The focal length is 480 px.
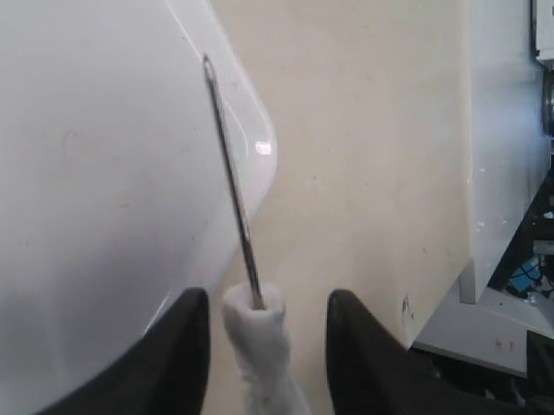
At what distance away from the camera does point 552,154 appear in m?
1.956

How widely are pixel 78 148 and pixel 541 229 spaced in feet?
4.518

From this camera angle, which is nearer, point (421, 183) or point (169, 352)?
point (169, 352)

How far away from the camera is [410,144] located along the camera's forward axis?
0.526 metres

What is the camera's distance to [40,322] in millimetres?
167

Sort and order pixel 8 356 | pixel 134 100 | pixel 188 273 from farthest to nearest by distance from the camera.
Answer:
pixel 188 273 > pixel 134 100 > pixel 8 356

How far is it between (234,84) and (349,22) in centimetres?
18.5

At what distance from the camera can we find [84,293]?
18.1 cm

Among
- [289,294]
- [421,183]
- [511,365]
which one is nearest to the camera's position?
[289,294]

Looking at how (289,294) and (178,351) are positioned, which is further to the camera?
(289,294)

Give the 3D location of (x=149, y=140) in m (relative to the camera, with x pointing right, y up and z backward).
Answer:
(-0.056, 0.029, -0.208)

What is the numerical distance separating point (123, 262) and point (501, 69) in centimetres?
101.4

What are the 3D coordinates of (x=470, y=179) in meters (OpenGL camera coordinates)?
(0.309, 0.045, -0.776)

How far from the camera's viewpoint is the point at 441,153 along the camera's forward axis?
635mm

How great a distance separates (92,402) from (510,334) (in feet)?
5.243

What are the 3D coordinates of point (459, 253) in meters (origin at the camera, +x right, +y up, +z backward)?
(0.267, -0.067, -0.717)

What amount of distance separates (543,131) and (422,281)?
4.753ft

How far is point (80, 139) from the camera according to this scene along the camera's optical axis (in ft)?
0.589

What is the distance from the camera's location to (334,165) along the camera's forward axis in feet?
1.215

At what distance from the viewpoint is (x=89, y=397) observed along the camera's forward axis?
0.071 meters

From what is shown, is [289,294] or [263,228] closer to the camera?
[263,228]

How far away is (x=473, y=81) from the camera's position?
79.0 centimetres

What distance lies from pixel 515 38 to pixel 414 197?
0.849 meters
